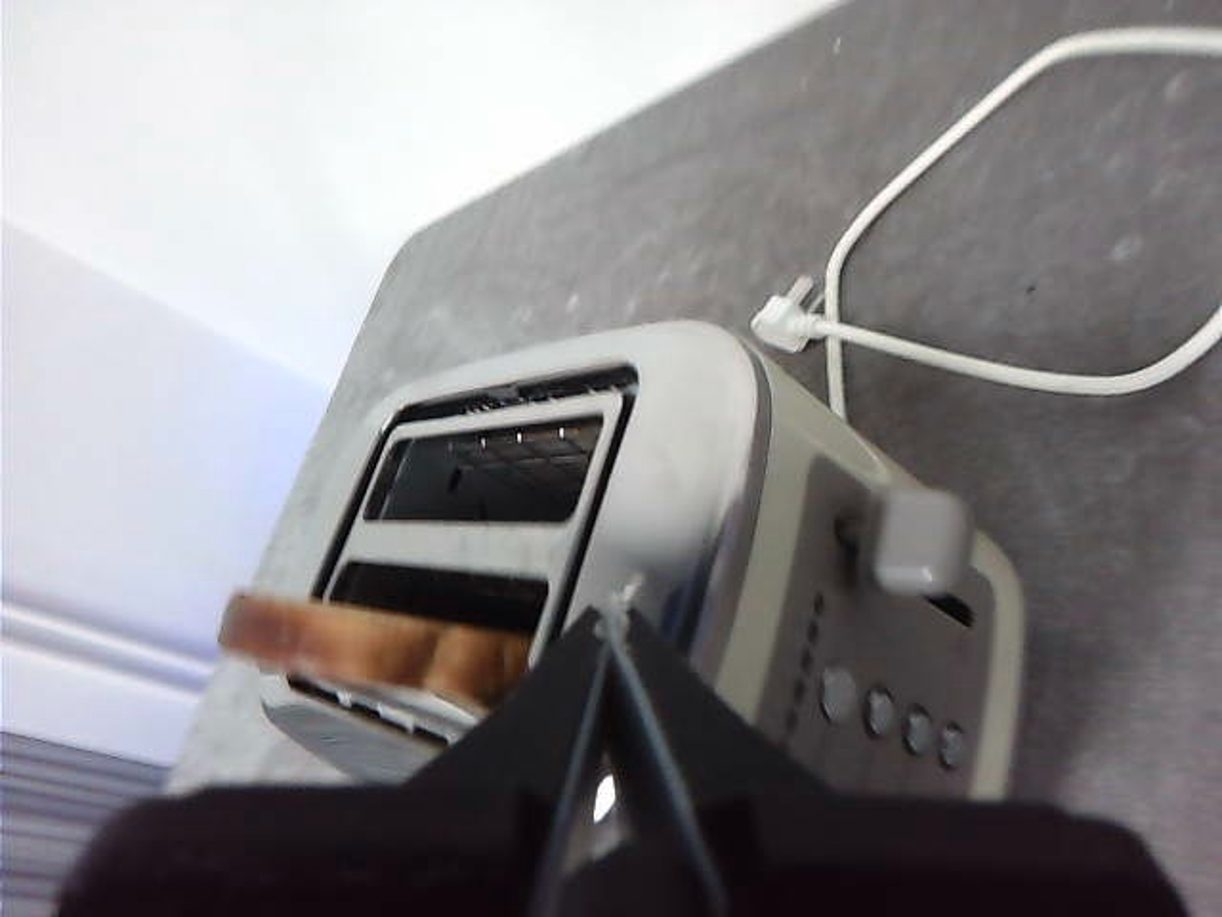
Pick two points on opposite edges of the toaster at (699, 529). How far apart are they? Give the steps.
Actual size ≈ 28.2 cm
Edges: (373, 411), (1023, 647)
Size in the image = √((1023 - 373)² + (647 - 411)²) = 692 px
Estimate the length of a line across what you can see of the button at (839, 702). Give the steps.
Actual size ≈ 1.4 cm
Edges: (839, 667), (839, 721)
Size in the image = 721 - 667 = 54 px
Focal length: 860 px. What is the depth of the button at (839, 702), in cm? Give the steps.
Depth = focal length · actual size / size in the image = 860 · 1.4 / 54 = 22.3 cm
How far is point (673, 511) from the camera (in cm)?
22.4
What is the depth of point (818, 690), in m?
0.228
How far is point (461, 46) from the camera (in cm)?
76.0
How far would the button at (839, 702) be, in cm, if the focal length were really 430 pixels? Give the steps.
Depth = focal length · actual size / size in the image = 430 · 1.4 / 54 = 11.1 cm
